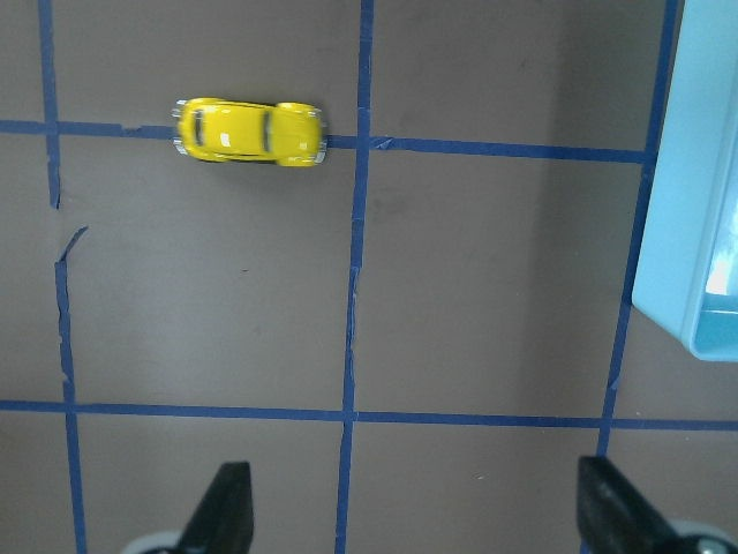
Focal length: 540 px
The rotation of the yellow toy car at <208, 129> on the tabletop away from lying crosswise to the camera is 3°.
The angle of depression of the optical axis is 77°.
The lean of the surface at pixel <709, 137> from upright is 3°.
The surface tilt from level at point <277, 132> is 15°.
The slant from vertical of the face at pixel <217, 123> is 75°.
